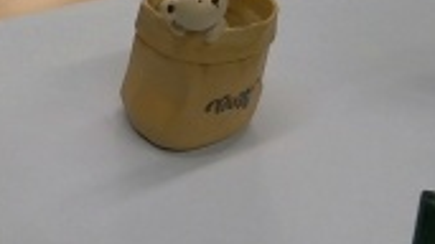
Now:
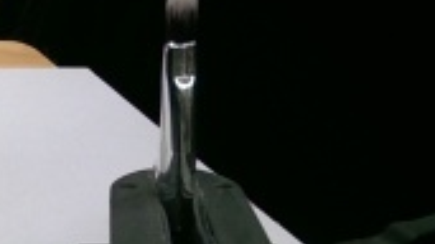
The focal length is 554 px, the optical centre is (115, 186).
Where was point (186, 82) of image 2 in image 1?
moved
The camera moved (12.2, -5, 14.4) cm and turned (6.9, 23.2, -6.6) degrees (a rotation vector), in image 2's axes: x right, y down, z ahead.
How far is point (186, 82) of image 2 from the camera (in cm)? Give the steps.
In image 1: it moved, so can't triangulate
Depth by eye ≈ 9.3 cm
